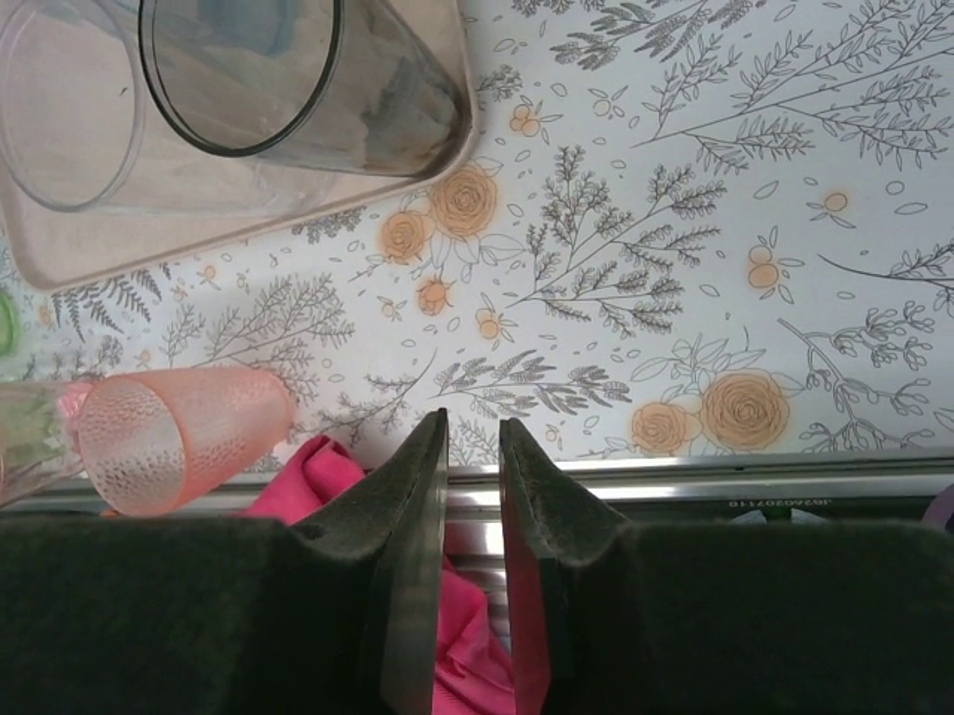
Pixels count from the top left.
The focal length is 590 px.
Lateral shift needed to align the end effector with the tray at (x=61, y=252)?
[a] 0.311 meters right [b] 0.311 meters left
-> b
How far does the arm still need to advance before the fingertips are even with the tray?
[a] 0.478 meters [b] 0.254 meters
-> b
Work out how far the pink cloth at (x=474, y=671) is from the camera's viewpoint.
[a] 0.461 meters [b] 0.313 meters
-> b
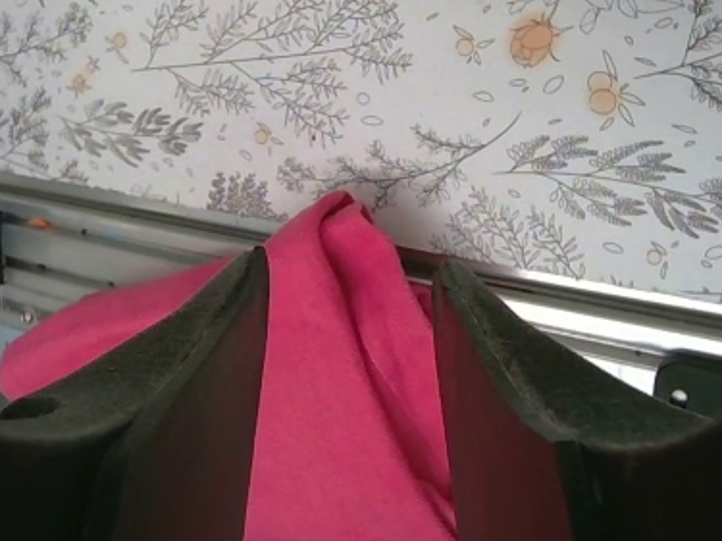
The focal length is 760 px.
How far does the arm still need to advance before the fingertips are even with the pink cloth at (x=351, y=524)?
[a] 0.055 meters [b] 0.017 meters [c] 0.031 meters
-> b
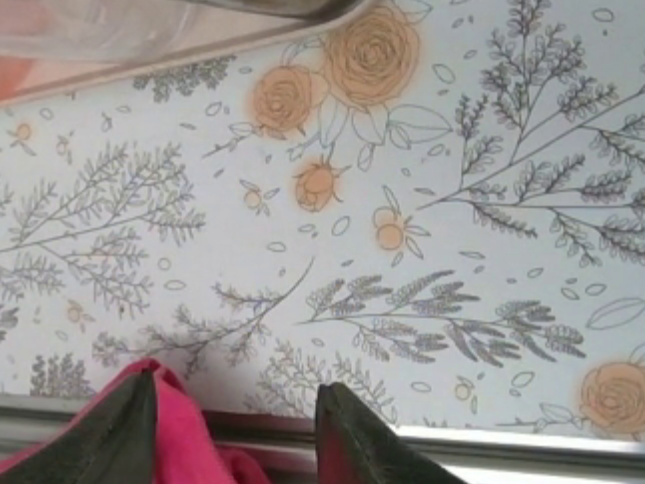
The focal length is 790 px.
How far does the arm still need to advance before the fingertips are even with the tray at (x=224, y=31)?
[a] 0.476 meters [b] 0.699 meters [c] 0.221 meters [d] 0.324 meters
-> c
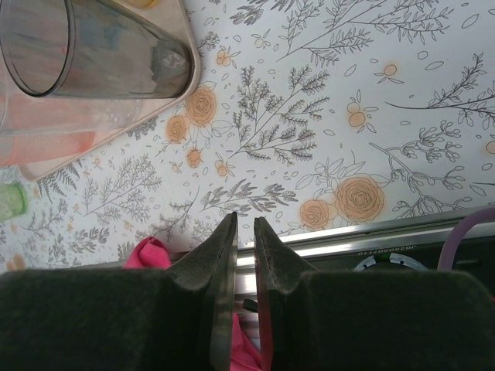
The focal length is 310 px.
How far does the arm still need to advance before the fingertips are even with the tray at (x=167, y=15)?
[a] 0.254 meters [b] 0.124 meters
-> a
